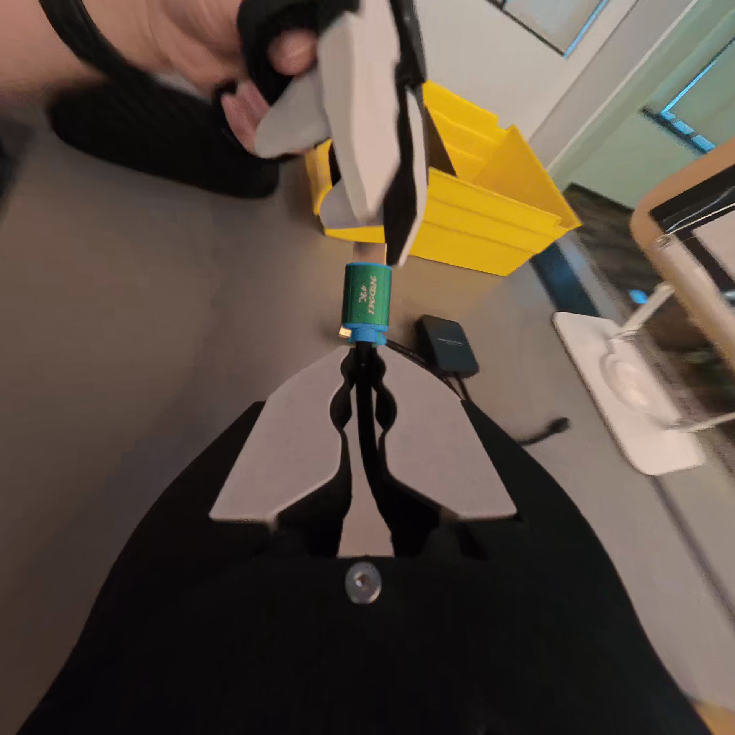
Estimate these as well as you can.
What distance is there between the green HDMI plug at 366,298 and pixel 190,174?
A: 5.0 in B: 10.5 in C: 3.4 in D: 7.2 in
B

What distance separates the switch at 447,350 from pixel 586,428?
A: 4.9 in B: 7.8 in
B

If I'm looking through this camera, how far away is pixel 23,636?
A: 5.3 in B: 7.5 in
A

